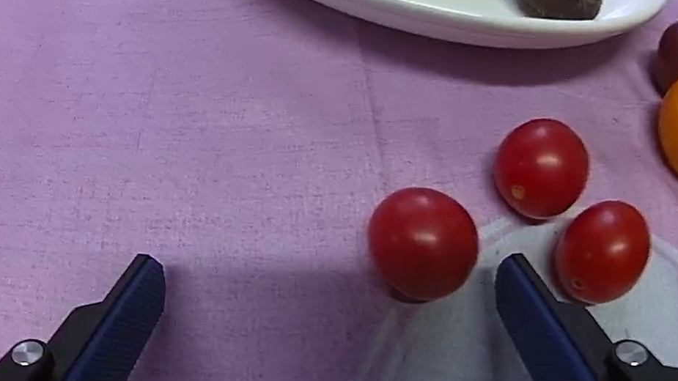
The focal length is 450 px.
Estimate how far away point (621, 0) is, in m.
0.18
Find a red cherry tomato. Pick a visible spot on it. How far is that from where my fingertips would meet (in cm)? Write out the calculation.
Where the fingertips would meet: at (328, 257), depth ≈ 13.1 cm
Red cherry tomato: at (422, 242), depth ≈ 10.7 cm
Forward = object depth - fingertip depth = 10.7 - 13.1 = -2.4 cm
Right of the fingertips ≈ 2.3 cm
Down from the fingertips ≈ -1.0 cm
Distance = sqrt(forward^2 + right^2 + down^2) = sqrt((-2.4)^2 + 2.3^2 + (-1.0)^2) = 3.5 cm
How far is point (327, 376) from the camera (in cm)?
10.7
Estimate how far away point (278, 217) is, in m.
0.13
